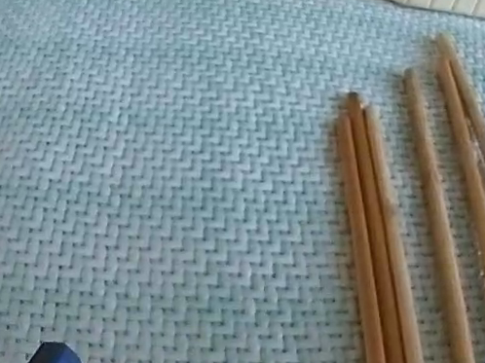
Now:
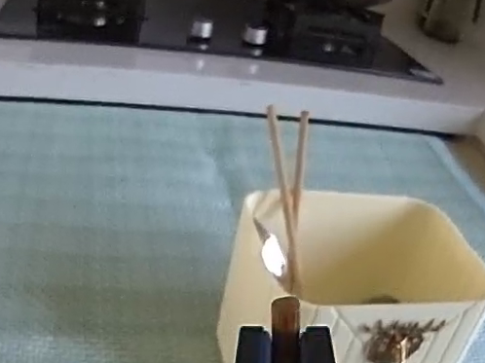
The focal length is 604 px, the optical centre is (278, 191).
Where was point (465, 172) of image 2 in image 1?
out of view
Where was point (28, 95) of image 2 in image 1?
out of view
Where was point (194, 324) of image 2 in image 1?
out of view
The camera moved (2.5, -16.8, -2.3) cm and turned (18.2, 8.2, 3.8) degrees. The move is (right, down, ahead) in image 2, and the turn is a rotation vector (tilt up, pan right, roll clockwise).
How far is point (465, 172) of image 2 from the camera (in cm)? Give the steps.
In image 1: out of view, so can't triangulate
Depth ≈ 85.4 cm
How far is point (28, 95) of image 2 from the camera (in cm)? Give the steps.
In image 1: out of view, so can't triangulate
Depth ≈ 73.7 cm
